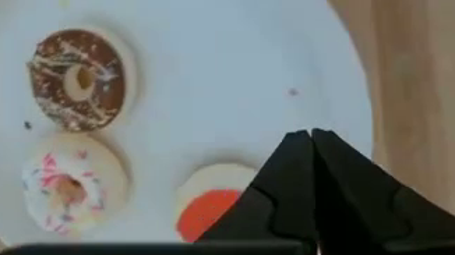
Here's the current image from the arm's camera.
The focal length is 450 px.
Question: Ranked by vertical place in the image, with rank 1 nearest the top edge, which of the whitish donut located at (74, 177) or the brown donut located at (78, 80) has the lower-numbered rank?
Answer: the brown donut

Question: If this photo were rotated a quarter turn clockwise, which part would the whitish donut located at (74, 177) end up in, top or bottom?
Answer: top

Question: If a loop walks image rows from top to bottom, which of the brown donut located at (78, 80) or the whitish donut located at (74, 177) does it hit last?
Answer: the whitish donut

